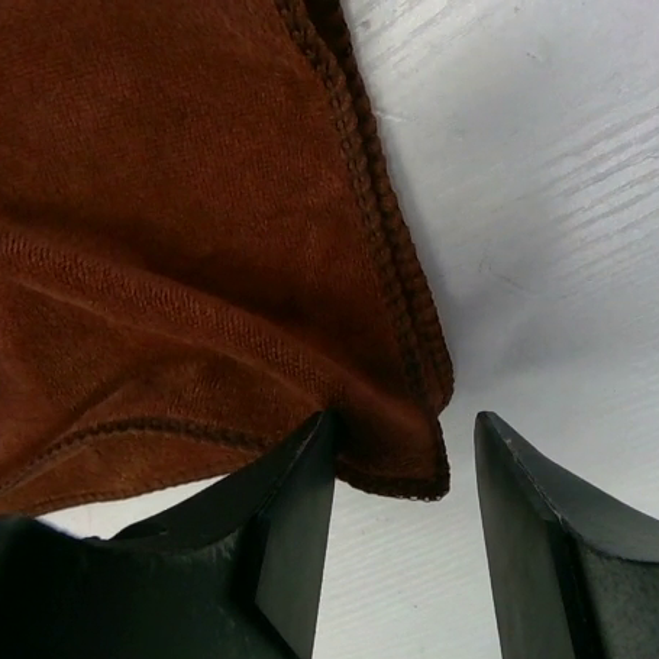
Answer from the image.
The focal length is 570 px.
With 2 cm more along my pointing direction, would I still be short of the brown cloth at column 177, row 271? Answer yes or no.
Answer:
yes
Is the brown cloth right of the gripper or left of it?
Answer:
left
